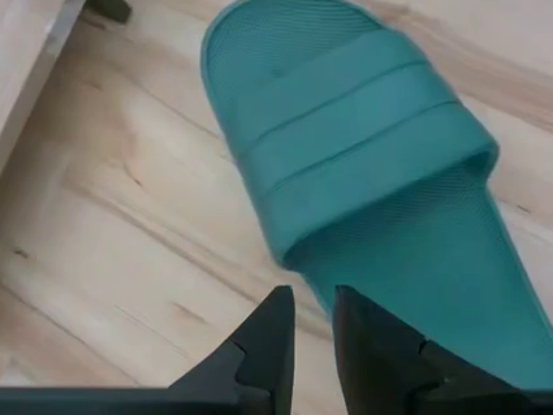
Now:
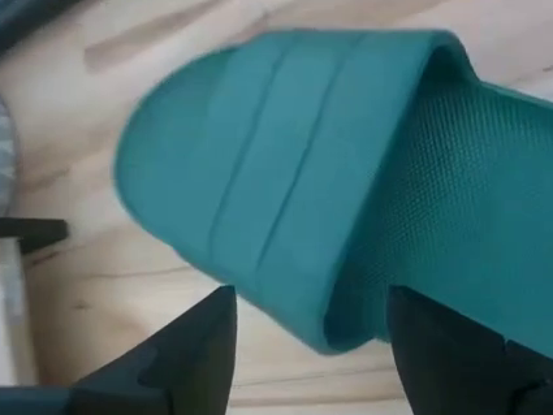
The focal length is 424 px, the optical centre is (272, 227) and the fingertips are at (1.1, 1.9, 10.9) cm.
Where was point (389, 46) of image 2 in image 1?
[462, 126]
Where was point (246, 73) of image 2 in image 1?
[370, 55]
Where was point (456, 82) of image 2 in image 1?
[473, 175]
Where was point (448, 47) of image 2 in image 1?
[490, 155]
